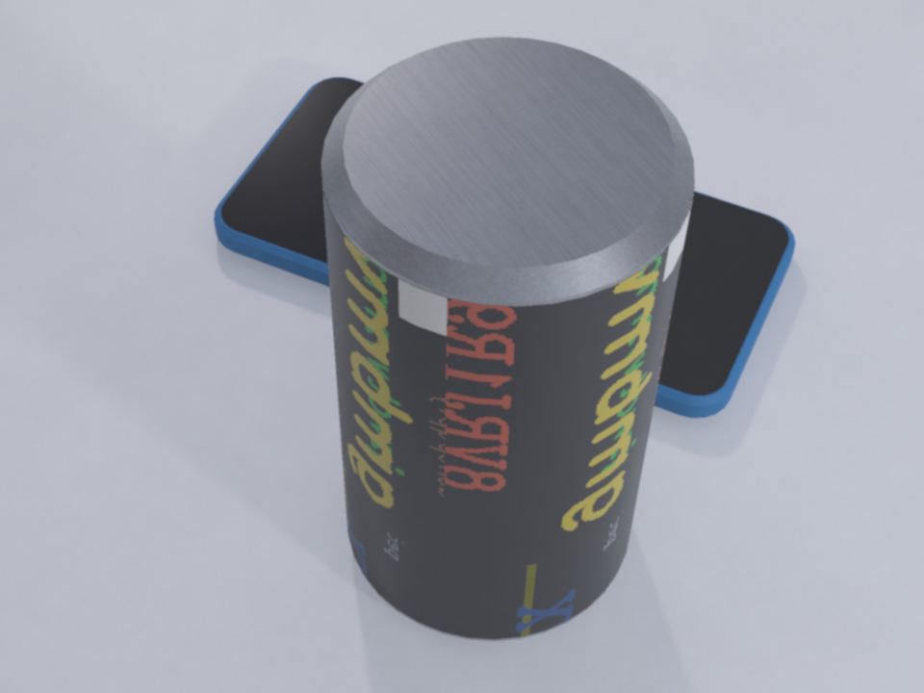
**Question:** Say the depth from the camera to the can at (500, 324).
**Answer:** Estimated at 10.3 inches.

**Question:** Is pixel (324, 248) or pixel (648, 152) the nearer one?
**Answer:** The nearer one is pixel (648, 152).

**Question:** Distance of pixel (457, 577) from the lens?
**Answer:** It's 12.8 inches away.

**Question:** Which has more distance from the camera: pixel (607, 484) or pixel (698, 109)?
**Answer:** Pixel (698, 109), by depth.

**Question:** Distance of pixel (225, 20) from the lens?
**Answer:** Roughly 19.0 inches.

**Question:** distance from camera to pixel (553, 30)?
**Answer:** I'd estimate 19.0 inches.

